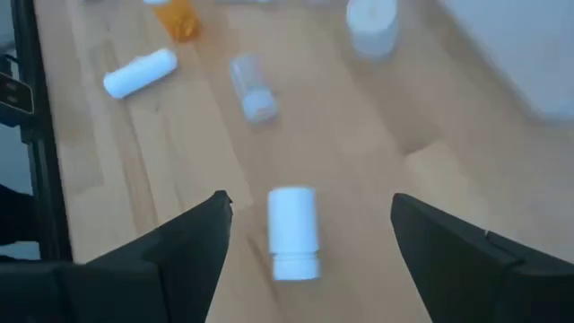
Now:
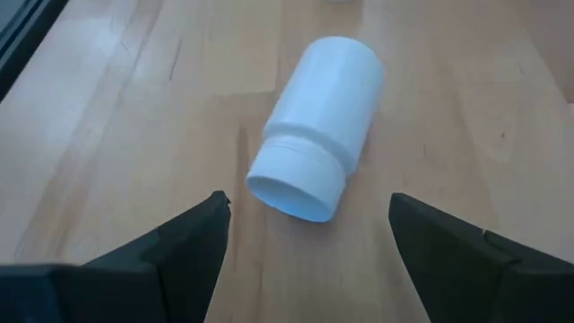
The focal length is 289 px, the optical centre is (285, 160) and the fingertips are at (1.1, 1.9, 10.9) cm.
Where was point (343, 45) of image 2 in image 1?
[291, 194]
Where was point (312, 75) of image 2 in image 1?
[284, 218]
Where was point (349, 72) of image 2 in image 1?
[301, 210]
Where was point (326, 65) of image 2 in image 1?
[288, 209]
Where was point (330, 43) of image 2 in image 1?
[284, 194]
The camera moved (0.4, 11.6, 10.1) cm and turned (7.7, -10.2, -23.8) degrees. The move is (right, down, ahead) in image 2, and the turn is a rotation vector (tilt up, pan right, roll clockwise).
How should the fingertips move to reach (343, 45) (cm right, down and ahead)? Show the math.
Match in image 1: (291, 194)
Lens distortion: small
Without the rotation = (291, 194) rotated by (-7.7, 10.2, 23.8) degrees = (319, 244)
Parallax in y = 244 - 45 = 199 px
Pixels from centre = 244 - 160 = 84 px
Depth = (focal length * move down - pixels from centre * move ahead) / parallax = (289 * 11.6 - 84 * 10.1) / 199 = (3352.4 - 848.4) / 199 = 2504 / 199 = 12.6 cm
Right of the camera = (x - centre x) * depth / focal length = (343 - 285) * 12.6 / 289 = 2.5 cm
Down from the camera = (y - centre y) * depth / focal length = (45 - 160) * 12.6 / 289 = -5.0 cm
From the fingertips = (right, down, depth) - fingertips = (2.5, -5.0, 12.6) - (1.1, 1.9, 10.9) = (1.4, -6.9, 1.7) cm
Is that point where the fingertips would close? no
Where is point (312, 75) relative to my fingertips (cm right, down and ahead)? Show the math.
Match in image 1: (284, 218)
Lens distortion: small
Without the rotation = (284, 218) rotated by (-7.7, 10.2, 23.8) degrees = (303, 265)
Parallax in y = 265 - 75 = 190 px
Pixels from centre = 265 - 160 = 105 px
Depth = (focal length * move down - pixels from centre * move ahead) / parallax = (289 * 11.6 - 105 * 10.1) / 190 = (3352.4 - 1060.5) / 190 = 2291.9 / 190 = 12.1 cm
Right of the camera = (x - centre x) * depth / focal length = (312 - 285) * 12.1 / 289 = 1.1 cm
Down from the camera = (y - centre y) * depth / focal length = (75 - 160) * 12.1 / 289 = -3.6 cm
From the fingertips = (right, down, depth) - fingertips = (1.1, -3.6, 12.1) - (1.1, 1.9, 10.9) = (0.0, -5.5, 1.2) cm
Is that point where the fingertips would close? no
